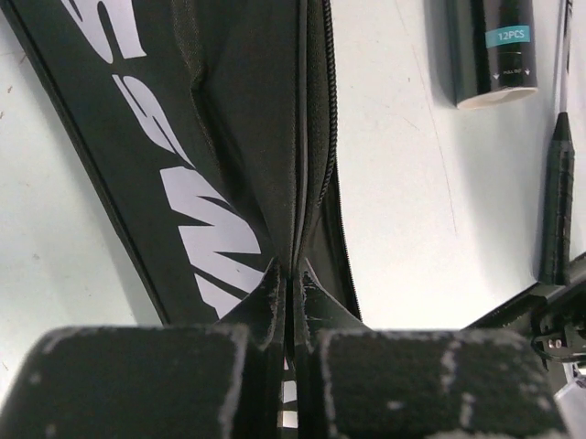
The depth of the spot at 443,51 is 34 centimetres.
Taking depth into account, the spot at 219,406 and the spot at 443,51 are 39 centimetres apart.
The distance from the camera to the spot at 478,342 is 3 centimetres.
From the lens, the spot at 273,296 is about 10 centimetres away.
Given the spot at 65,257 and the spot at 318,192, the farther one from the lens is the spot at 65,257.
The camera is separated from the spot at 347,94 by 30 centimetres.
The range from the camera to the spot at 219,406 is 3 centimetres.
In the real scene, the spot at 273,296 and the spot at 347,94 are separated by 24 centimetres, point to point.
